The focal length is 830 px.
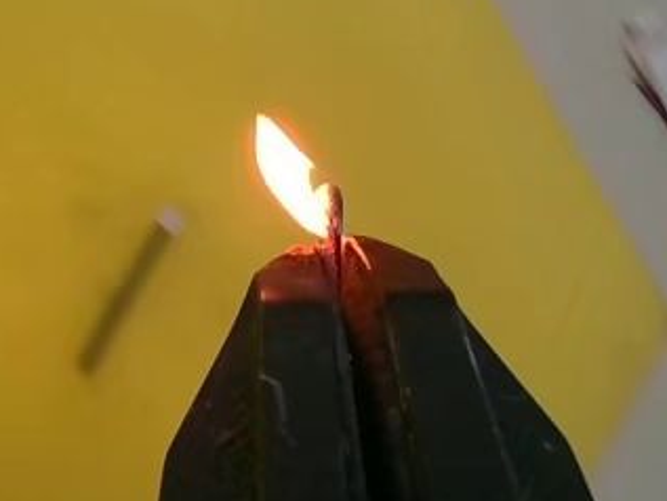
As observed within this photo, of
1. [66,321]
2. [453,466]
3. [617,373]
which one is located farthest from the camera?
[617,373]

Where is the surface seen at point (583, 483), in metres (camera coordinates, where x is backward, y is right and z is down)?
(-0.068, 0.020, 0.018)

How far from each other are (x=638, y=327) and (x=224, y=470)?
0.33 m

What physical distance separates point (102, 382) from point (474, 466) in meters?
0.14

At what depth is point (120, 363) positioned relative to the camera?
0.19 metres

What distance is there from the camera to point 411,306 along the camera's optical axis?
0.254 ft

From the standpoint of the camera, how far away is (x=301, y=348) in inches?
2.83

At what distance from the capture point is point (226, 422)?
69mm

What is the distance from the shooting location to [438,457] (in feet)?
0.21

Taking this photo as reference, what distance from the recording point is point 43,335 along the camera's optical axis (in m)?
0.18

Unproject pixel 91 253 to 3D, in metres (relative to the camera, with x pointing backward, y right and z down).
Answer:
(-0.192, -0.058, 0.001)

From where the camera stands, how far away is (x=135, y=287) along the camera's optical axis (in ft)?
0.65

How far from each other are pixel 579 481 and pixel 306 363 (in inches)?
0.93

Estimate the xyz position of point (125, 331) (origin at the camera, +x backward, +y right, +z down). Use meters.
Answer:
(-0.192, -0.049, 0.019)

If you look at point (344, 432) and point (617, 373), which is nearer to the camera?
point (344, 432)

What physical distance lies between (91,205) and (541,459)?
0.15 meters

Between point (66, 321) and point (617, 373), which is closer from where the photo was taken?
point (66, 321)

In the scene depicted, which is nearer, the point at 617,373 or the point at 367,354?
the point at 367,354

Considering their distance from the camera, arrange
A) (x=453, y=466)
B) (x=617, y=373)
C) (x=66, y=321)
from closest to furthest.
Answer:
(x=453, y=466), (x=66, y=321), (x=617, y=373)

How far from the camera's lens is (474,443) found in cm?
6.6

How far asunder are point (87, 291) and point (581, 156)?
29.4 centimetres

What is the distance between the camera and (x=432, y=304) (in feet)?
0.26
